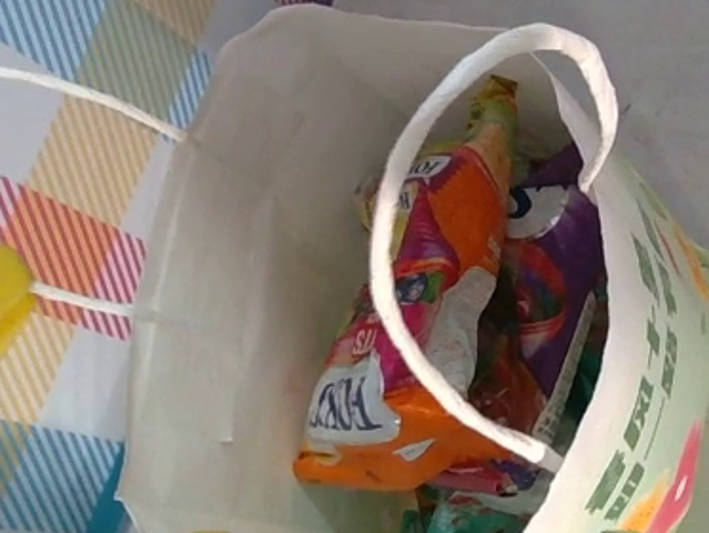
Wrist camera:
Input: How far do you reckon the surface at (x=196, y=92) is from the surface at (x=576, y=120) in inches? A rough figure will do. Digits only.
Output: 21
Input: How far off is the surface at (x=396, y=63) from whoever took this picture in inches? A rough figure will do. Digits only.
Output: 12
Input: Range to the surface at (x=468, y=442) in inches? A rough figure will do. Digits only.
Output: 10
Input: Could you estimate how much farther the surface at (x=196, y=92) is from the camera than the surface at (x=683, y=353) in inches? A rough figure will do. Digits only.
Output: 17
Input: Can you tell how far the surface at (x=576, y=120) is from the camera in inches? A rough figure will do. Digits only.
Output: 8
